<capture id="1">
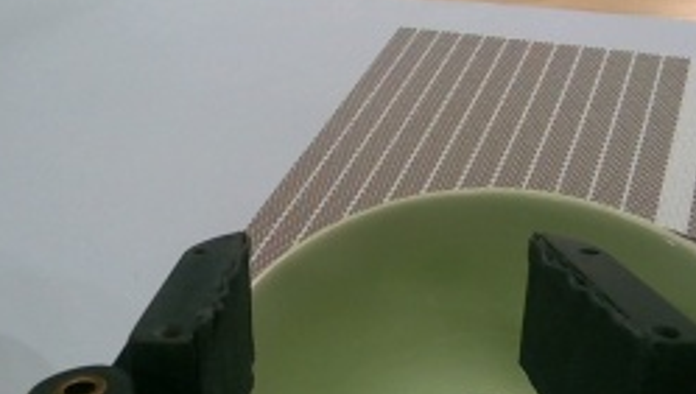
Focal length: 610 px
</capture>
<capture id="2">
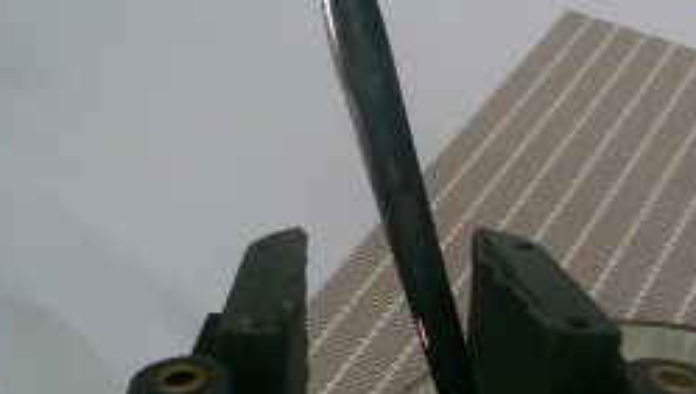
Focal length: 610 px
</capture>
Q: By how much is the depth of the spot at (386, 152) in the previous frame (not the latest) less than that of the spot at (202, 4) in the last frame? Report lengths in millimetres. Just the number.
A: 48
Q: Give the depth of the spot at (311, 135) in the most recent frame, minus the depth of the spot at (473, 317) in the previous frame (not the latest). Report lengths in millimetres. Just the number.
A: 93
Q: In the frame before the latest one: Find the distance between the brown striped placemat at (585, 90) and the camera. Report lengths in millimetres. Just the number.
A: 294
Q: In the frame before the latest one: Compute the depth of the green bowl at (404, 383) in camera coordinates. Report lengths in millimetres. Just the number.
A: 170
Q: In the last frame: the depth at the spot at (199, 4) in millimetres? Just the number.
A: 331
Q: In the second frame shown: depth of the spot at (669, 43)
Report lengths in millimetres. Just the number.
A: 277
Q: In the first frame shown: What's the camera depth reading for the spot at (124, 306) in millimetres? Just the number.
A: 237
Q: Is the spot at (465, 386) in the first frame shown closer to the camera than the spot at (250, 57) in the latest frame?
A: yes
